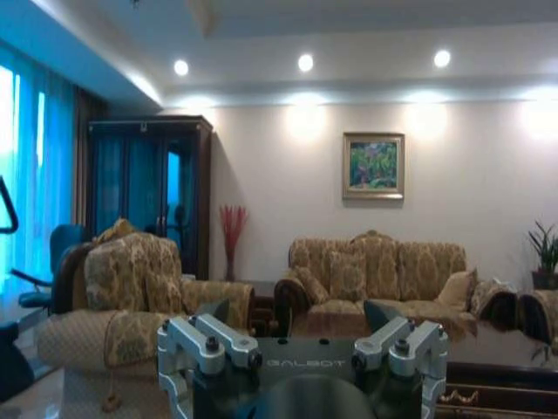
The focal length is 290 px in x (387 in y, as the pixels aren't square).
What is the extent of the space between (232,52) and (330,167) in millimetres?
1576

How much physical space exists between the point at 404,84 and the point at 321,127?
1.121 meters

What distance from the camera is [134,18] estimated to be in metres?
2.677

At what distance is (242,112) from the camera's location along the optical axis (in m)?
3.850

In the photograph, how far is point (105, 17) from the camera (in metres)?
2.673

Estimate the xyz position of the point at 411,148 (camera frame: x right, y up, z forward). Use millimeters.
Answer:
(1641, 592, 3602)

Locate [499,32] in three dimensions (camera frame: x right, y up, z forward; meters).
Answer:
(2.114, 1.305, 2.762)

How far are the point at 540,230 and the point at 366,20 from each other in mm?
2842

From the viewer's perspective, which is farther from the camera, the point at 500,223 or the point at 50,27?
the point at 500,223

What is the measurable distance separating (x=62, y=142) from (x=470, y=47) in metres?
4.770

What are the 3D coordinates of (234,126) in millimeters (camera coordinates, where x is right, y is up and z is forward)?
(-659, 865, 3854)

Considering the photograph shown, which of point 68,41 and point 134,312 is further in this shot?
point 68,41

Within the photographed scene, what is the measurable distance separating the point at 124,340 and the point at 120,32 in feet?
8.157

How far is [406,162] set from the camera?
141.80 inches

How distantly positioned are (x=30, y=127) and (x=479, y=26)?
15.528 ft

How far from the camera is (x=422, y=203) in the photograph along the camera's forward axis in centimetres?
355.9

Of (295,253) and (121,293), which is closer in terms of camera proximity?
(121,293)

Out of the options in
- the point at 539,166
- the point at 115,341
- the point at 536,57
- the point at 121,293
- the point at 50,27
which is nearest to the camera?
the point at 115,341

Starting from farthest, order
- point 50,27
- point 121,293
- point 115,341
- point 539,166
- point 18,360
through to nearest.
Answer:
point 539,166
point 50,27
point 18,360
point 121,293
point 115,341

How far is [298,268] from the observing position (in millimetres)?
3042

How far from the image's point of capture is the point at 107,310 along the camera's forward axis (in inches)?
62.81

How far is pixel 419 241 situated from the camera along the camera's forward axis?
139.49 inches

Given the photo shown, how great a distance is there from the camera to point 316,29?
277.9cm
